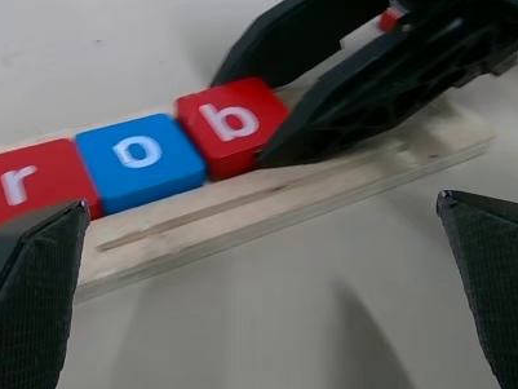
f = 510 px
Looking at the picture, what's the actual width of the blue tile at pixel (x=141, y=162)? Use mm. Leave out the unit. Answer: 31
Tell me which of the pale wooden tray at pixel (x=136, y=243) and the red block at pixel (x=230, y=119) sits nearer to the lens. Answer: pale wooden tray
